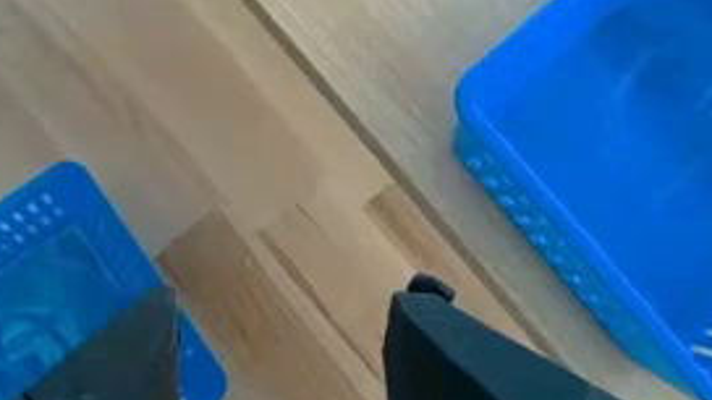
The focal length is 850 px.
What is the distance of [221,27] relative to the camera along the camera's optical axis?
0.406m

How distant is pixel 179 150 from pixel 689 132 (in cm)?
21.7

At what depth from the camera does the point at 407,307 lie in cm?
10.2

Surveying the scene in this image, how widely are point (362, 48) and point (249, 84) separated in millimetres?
153

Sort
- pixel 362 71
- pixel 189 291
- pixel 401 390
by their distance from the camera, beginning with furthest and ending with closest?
pixel 189 291 > pixel 362 71 > pixel 401 390

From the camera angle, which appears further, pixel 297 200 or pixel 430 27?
pixel 297 200

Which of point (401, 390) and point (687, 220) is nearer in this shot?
point (401, 390)

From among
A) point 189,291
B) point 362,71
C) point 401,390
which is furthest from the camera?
point 189,291

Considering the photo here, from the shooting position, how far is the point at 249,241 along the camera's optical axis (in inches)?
15.60

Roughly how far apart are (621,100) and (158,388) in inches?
8.57

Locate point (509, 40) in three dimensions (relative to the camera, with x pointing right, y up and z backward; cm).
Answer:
(3.4, 3.7, -20.5)

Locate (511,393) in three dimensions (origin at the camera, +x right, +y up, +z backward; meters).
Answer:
(0.013, -0.017, -0.080)

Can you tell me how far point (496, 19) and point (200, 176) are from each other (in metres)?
0.174

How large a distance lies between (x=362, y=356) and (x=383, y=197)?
7.5 cm

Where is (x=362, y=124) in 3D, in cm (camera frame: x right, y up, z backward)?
(0.1, 2.3, -26.1)

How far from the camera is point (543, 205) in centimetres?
20.6

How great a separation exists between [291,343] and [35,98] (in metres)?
0.166

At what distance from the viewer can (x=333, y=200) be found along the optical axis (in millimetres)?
408

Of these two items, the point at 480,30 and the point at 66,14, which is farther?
the point at 66,14

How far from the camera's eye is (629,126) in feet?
0.882

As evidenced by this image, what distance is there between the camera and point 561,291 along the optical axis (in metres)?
0.266

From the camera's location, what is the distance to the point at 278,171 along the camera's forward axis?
40.4 centimetres

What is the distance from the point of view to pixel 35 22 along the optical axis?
385 millimetres
